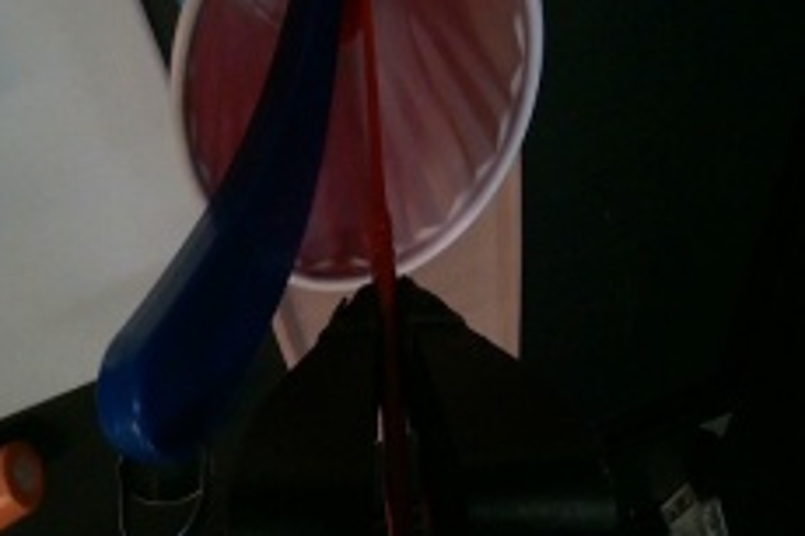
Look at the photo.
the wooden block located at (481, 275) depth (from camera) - 13.8 in
